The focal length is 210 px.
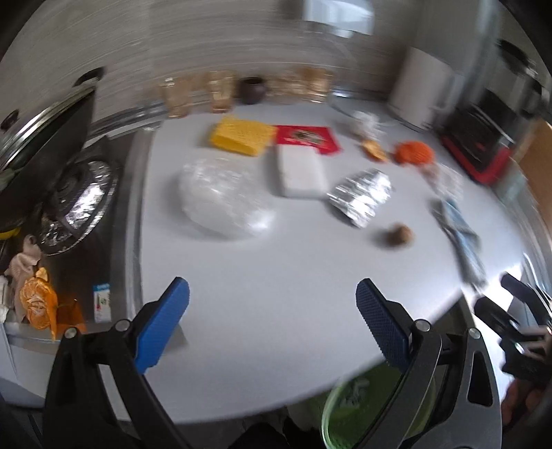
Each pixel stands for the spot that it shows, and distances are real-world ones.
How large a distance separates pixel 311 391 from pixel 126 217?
0.305 metres

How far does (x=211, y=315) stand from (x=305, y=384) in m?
0.117

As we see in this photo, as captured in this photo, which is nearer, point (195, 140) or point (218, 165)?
point (218, 165)

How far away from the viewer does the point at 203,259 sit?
0.751 feet

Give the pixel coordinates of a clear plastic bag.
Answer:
(221, 197)

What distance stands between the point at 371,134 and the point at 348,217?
230 millimetres

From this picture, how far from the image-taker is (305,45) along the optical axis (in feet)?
1.250

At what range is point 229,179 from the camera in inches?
10.55

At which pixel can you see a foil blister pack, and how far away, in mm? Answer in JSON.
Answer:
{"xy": [361, 195], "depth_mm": 282}

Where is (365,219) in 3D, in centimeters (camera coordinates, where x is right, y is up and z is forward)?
(13.0, 0.8, 27.7)

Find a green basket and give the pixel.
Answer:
[366, 404]

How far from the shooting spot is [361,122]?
1.214 feet

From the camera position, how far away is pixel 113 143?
1.087ft

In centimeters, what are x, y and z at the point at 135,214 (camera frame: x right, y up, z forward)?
(-18.8, 1.5, 25.1)

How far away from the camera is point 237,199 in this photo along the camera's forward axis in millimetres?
250

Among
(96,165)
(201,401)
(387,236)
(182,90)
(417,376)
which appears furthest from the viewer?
(182,90)

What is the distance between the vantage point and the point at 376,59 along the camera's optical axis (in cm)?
44.0

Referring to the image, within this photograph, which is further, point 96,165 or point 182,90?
point 182,90

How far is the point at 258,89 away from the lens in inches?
15.92

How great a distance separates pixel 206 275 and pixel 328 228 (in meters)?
0.158
